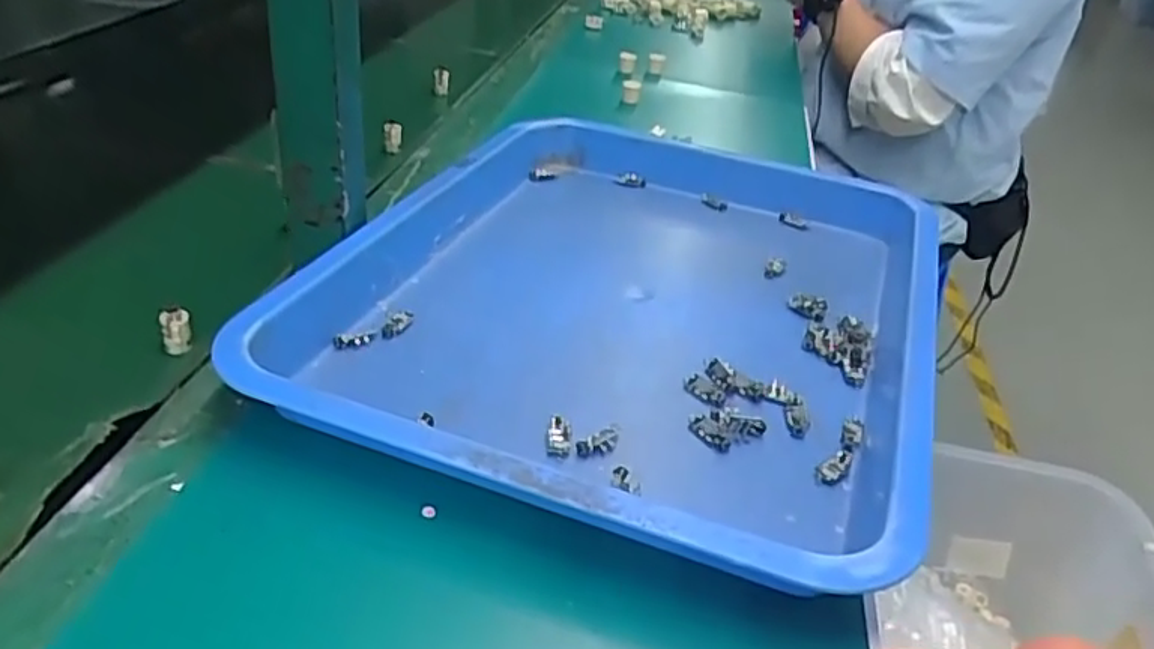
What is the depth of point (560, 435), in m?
0.42
